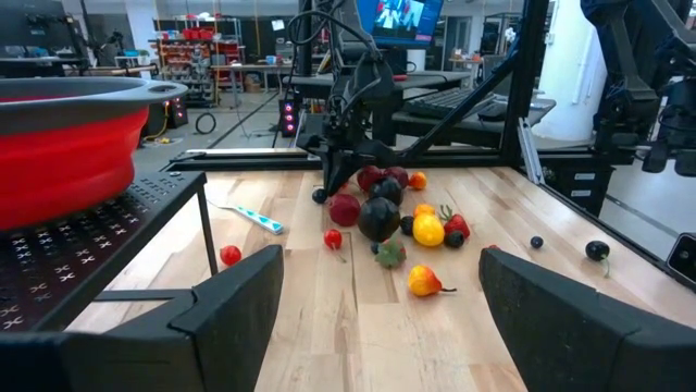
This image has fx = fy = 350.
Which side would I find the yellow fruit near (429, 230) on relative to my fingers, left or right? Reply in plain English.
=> Horizontally, the yellow fruit near (429, 230) is offset from the gripper to the right.
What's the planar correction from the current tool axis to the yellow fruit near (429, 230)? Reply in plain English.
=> Aligning the claw with the yellow fruit near (429, 230) in the tool frame takes 8.9 cm to the right and 13.7 cm down.
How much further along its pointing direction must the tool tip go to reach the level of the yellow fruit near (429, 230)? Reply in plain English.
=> The axial distance from the jaws to the yellow fruit near (429, 230) is 31.8 cm.
